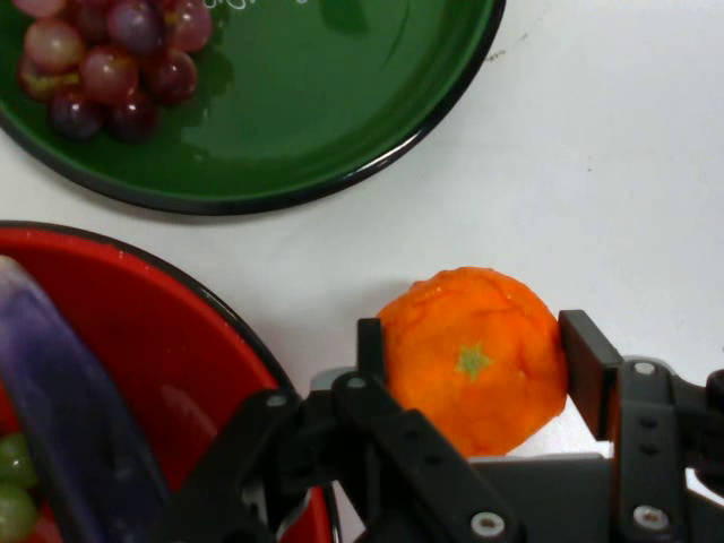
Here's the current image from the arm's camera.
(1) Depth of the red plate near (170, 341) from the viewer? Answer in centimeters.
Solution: 24.5 centimeters
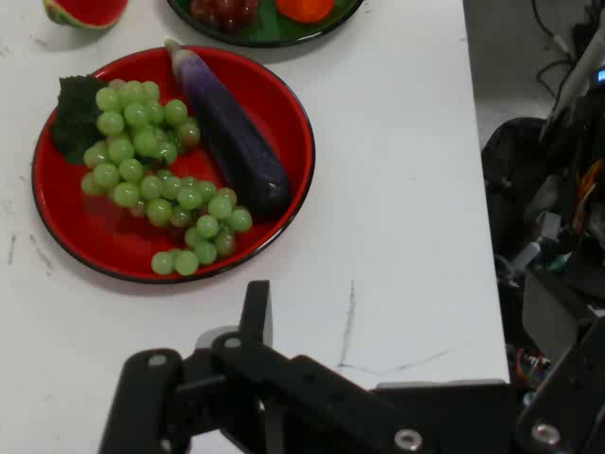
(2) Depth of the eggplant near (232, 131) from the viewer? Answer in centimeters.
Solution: 49.8 centimeters
